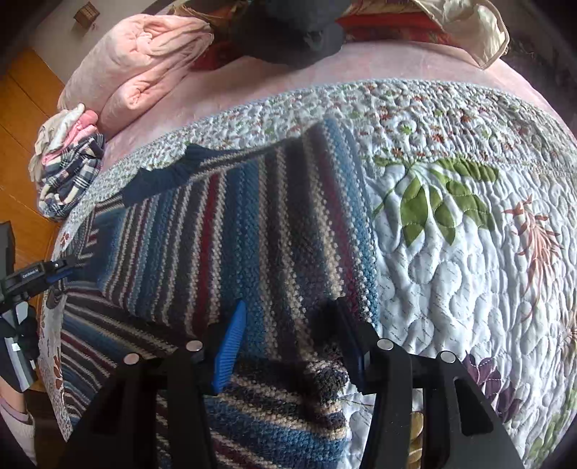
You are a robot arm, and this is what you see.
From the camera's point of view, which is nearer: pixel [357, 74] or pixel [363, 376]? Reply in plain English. Of pixel [357, 74] and pixel [363, 376], nearest the camera position is pixel [363, 376].
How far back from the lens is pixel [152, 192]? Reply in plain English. The distance from the camera to pixel [152, 192] is 25.6 cm.
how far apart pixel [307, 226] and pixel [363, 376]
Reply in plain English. Pixel [307, 226] and pixel [363, 376] sit about 9.4 cm from each other.
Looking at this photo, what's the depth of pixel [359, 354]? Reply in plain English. Pixel [359, 354] sits 7.3 cm from the camera.
